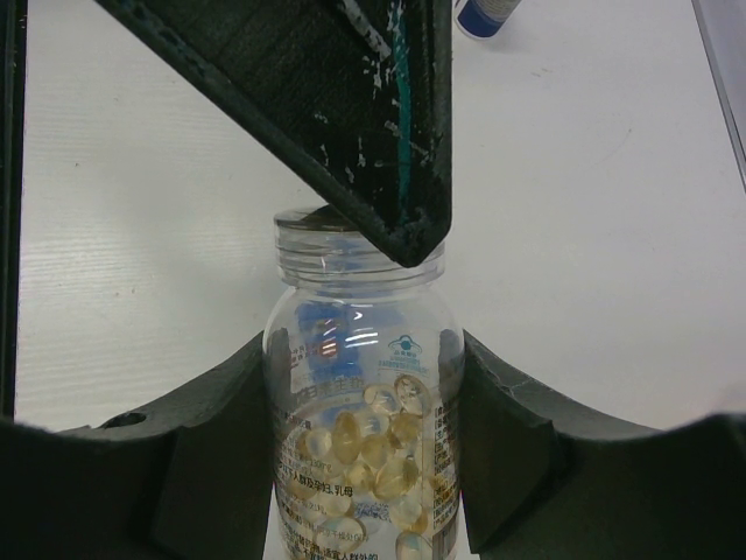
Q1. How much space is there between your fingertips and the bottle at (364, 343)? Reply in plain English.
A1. I estimate 55 millimetres.

